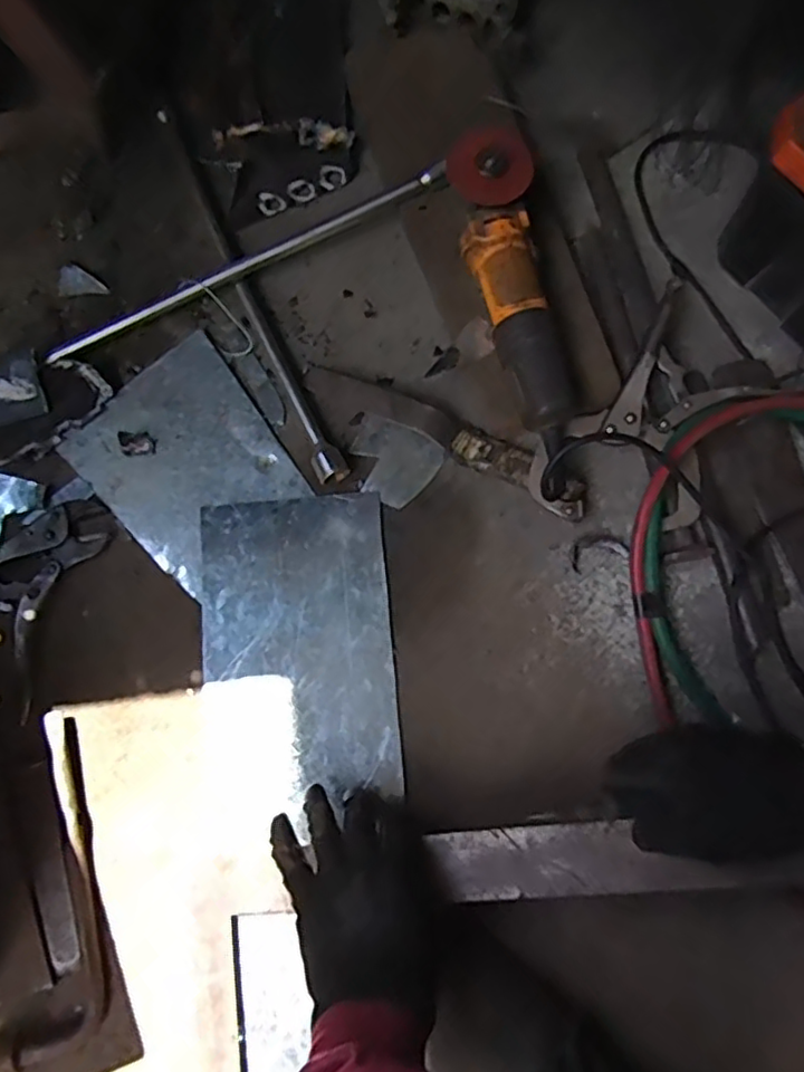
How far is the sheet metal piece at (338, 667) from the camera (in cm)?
66.6
